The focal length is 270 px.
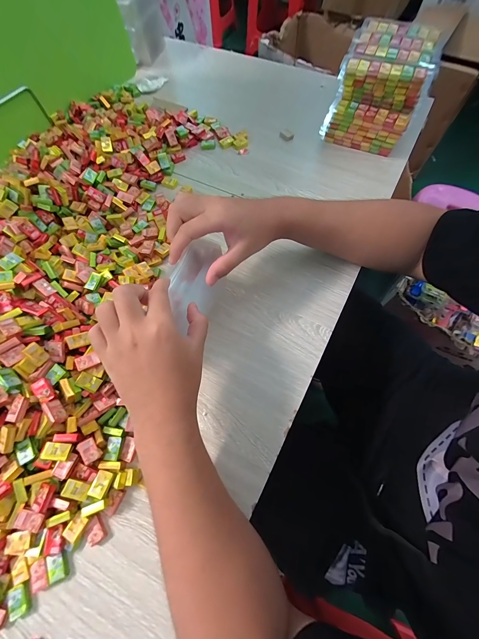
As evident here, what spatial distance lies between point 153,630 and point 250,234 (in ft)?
1.380

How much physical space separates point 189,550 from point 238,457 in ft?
0.364

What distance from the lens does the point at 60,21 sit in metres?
0.666

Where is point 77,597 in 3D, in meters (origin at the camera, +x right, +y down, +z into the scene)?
(-0.170, 0.291, 0.283)

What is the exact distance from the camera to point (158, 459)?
0.764 feet

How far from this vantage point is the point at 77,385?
0.322m

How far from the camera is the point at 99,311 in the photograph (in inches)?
9.74

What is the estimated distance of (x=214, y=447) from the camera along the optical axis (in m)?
0.329

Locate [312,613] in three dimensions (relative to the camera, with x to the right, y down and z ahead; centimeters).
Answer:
(11.2, 45.2, 41.5)

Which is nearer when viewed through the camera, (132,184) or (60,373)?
(60,373)

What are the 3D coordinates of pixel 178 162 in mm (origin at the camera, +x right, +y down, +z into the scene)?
(-120, -309, 530)

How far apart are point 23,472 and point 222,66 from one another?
96.8cm

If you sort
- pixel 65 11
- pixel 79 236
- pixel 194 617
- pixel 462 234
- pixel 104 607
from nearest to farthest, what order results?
pixel 194 617, pixel 104 607, pixel 462 234, pixel 79 236, pixel 65 11

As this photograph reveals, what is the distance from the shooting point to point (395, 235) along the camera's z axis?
36.4 centimetres

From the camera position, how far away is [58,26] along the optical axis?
67.8 centimetres

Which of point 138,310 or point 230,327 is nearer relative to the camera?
point 138,310

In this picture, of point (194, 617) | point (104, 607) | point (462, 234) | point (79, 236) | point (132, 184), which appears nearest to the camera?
point (194, 617)

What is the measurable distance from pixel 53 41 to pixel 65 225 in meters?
0.685

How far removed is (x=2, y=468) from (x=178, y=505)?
211mm

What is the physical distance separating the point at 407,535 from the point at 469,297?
31.8 centimetres

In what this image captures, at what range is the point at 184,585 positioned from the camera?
0.216 m

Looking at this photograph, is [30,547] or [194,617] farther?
[30,547]

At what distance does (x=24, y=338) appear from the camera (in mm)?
326
